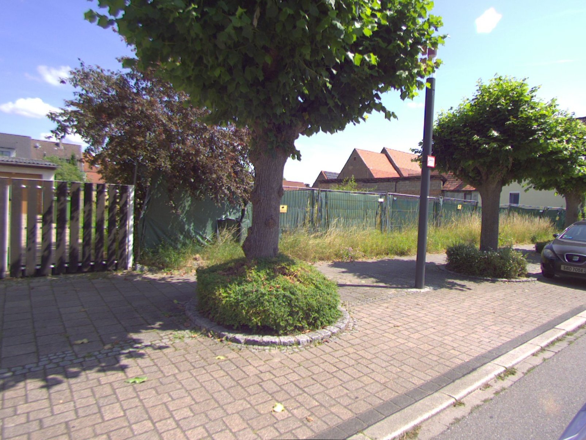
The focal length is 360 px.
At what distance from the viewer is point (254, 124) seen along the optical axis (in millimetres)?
4740

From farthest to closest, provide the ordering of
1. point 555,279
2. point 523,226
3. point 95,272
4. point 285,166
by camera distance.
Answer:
1. point 523,226
2. point 555,279
3. point 95,272
4. point 285,166

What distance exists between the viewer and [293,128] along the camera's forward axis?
5.00 metres

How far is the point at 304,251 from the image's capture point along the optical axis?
30.7ft

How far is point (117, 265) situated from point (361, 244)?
6.39 m

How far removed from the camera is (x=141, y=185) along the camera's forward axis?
25.0 ft

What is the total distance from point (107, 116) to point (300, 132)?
4.53 meters

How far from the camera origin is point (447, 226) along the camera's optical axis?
15.8 meters

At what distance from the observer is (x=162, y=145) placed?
743cm

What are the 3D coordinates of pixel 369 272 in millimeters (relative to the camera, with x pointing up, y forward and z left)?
(-1122, 8072, -1719)

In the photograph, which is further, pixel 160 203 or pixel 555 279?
pixel 555 279

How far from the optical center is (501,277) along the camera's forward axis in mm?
7936

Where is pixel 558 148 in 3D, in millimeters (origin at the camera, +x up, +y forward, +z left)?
(1643, 8339, -6336)

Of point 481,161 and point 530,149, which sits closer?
point 530,149

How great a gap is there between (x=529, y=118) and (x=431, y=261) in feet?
14.2

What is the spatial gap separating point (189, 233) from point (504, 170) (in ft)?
24.4

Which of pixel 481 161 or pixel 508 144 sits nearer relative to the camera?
pixel 508 144

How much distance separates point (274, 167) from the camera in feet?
16.0

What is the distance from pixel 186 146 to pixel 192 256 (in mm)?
2225

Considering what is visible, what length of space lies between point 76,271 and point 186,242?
2.09 meters

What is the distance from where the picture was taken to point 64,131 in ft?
23.0

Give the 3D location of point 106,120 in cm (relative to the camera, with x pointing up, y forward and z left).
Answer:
(179, 694, 347)

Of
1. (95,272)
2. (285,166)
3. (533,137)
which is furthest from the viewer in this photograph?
(533,137)
